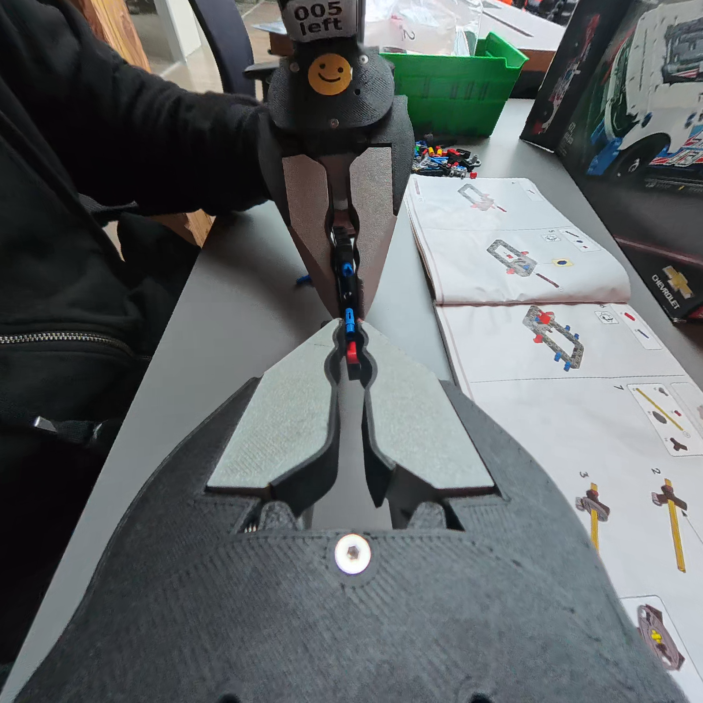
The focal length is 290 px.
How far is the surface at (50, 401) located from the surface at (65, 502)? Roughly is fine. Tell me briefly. 92 mm or so.
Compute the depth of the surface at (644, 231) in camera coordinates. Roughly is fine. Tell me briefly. 320 mm or so.
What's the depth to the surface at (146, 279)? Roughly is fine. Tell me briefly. Approximately 310 mm.
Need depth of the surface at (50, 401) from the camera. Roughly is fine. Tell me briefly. Close to 199 mm.
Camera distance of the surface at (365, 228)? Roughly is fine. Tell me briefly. Close to 169 mm.
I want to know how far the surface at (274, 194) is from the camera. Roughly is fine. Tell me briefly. About 173 mm from the camera.
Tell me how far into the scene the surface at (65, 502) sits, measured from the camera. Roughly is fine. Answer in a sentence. The camera is 231 mm from the surface at (65, 502).
